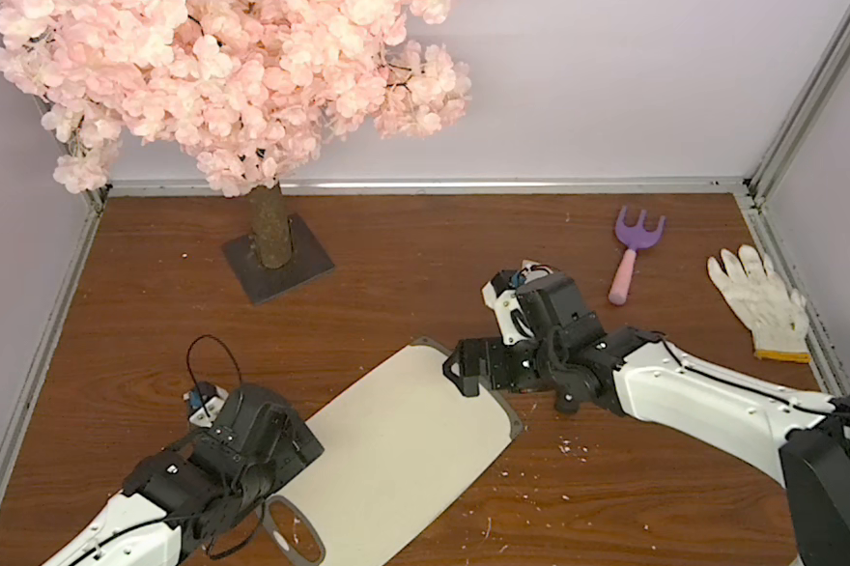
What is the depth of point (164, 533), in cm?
54.6
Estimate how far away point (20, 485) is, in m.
0.922
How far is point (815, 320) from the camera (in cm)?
111.4
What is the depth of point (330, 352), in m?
1.038
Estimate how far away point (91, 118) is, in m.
0.755
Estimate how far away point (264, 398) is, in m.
0.656
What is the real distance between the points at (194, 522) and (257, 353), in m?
0.494
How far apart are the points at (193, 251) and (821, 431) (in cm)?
92.3
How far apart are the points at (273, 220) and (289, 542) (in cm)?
44.4
